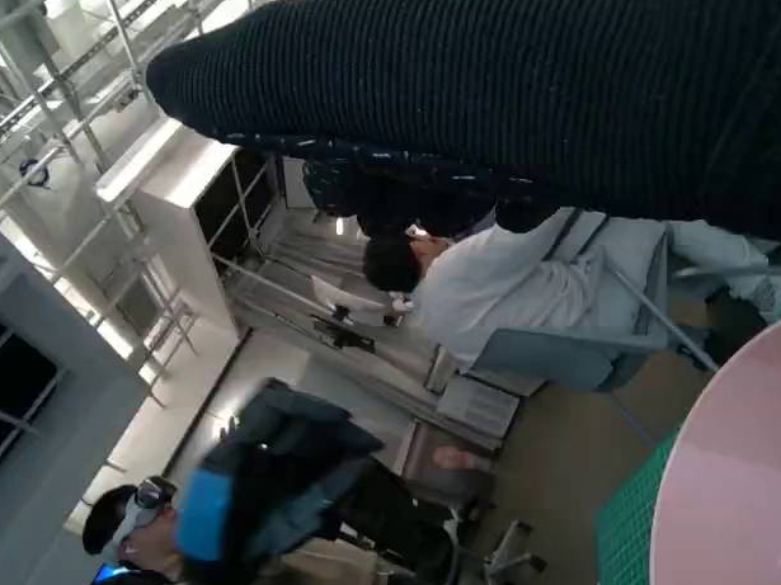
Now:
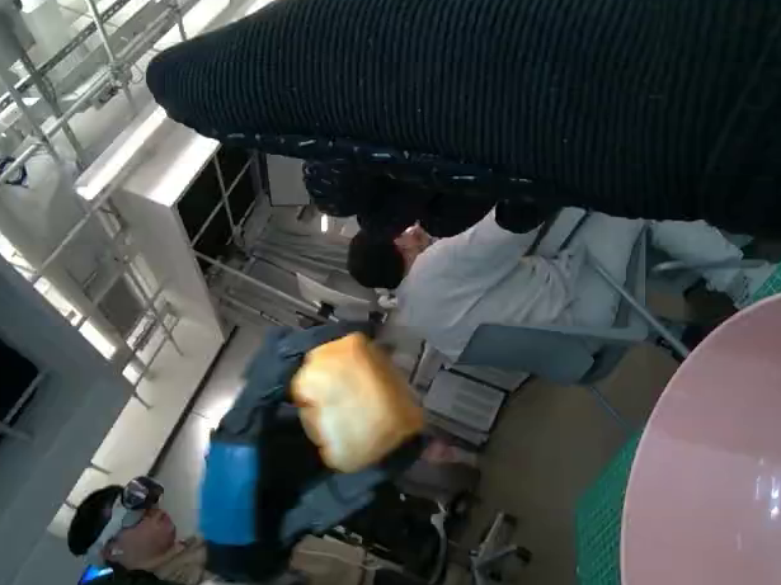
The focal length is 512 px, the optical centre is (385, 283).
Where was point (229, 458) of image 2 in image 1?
moved
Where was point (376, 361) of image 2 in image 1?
moved
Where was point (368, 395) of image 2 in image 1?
moved
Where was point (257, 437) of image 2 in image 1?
moved
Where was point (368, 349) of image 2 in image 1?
moved
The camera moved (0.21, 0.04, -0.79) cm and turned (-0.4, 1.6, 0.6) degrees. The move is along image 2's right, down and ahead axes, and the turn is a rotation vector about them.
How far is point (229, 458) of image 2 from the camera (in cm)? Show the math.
Same point in image 1: it moved, so can't triangulate
Depth by eye ≈ 21.3 cm
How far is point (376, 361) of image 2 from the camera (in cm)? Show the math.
Same point in image 1: it moved, so can't triangulate
Depth by eye ≈ 21.0 cm
